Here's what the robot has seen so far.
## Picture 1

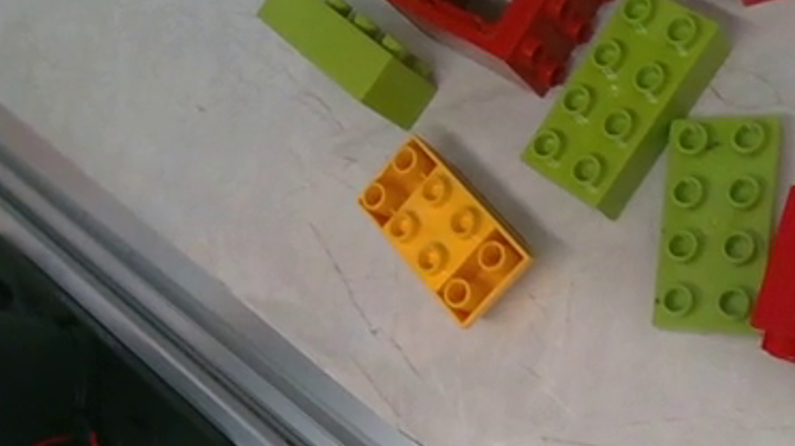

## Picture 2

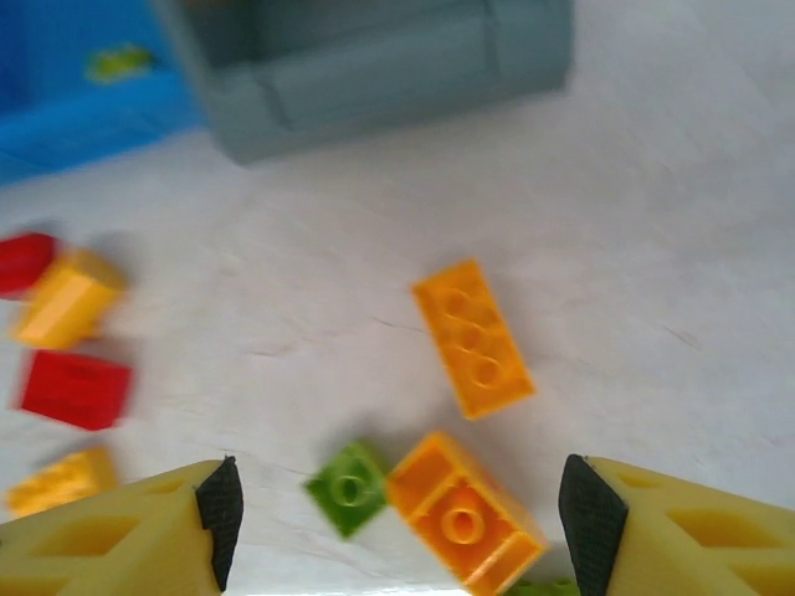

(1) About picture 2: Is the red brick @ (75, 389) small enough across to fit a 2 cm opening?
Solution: No.
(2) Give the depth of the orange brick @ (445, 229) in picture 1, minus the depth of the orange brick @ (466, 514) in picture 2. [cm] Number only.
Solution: 8.4
